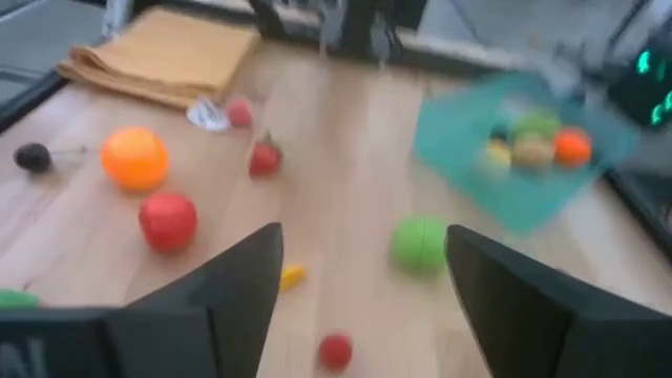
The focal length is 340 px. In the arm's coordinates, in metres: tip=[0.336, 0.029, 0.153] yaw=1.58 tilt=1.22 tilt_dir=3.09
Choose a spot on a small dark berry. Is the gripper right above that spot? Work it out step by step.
Small dark berry: at (32, 155)
Spot straight below the gripper: below the image
Error right in the image ≈ -0.264 m
Error up in the image ≈ 0.174 m
Image right, in the arm's axes = (cos(yaw), sin(yaw)) = (cos(1.58), sin(1.58)) = (-0.009, 1.000)
Image up, in the arm's axes = (-sin(yaw), cos(yaw)) = (-1.000, -0.009)
Move = error right * image right + error up * image up = -0.264 * (-0.009, 1.000) + 0.174 * (-1.000, -0.009) = (-0.172, -0.266) m
Target = tip + move = (0.336, 0.029) + (-0.172, -0.266) = (0.164, -0.237) m
Distance to move = sqrt((-0.172)^2 + (-0.266)^2) = 0.317 m
Lined up (within 0.02 m)? 0.317 >= 0.02, so no
